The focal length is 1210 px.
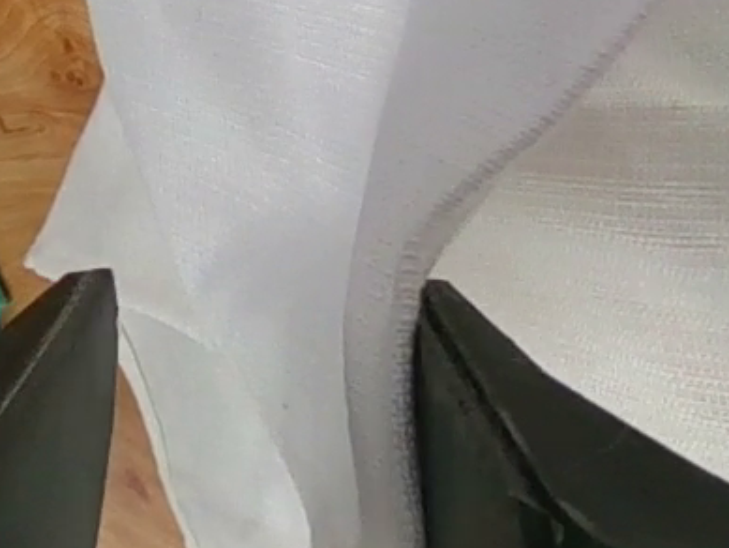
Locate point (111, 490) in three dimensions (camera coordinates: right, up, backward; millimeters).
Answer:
(-101, -85, -480)

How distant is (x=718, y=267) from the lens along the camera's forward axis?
0.20 m

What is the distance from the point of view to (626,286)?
0.710ft

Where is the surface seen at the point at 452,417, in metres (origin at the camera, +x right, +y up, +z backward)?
(0.007, -0.012, -0.104)

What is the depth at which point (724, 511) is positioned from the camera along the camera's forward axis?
0.08 metres

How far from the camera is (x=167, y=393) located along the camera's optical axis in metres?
0.39

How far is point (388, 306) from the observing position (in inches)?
5.60

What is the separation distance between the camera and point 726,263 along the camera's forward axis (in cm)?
19.8

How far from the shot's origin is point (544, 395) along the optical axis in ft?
0.34

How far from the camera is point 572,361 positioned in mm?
235

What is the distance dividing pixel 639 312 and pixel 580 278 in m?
0.01

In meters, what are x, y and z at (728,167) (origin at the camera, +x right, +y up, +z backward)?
(0.055, 0.017, -0.189)

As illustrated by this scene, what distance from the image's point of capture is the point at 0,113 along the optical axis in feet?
1.35
